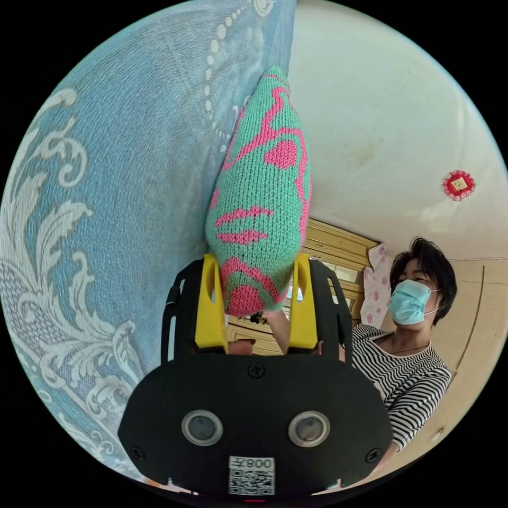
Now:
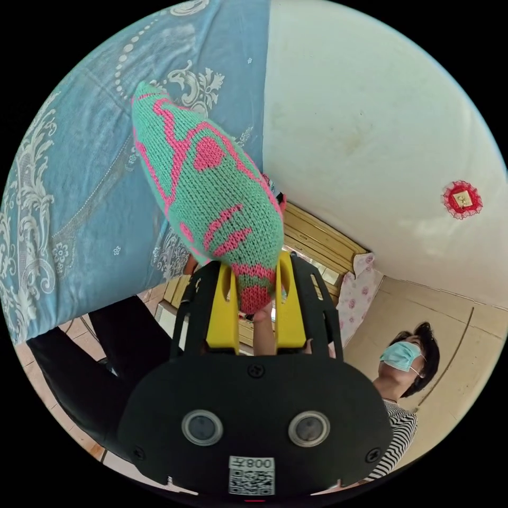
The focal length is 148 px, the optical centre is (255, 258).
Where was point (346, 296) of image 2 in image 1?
[369, 290]
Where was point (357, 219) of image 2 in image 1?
[367, 218]
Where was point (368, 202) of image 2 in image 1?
[375, 203]
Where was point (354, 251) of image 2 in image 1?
[367, 246]
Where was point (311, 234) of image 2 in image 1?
[326, 240]
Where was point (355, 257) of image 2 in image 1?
[369, 252]
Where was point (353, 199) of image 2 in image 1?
[362, 202]
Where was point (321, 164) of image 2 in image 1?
[331, 178]
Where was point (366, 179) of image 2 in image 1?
[373, 184]
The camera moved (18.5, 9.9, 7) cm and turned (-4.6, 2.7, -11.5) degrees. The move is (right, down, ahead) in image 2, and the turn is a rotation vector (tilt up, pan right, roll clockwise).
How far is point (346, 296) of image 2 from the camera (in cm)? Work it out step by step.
Match in image 1: (369, 290)
Lens distortion: too large to triangulate
Estimated depth ≈ 171.6 cm
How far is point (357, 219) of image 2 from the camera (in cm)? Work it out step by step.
Match in image 1: (367, 218)
Lens distortion: too large to triangulate
Estimated depth ≈ 127.3 cm
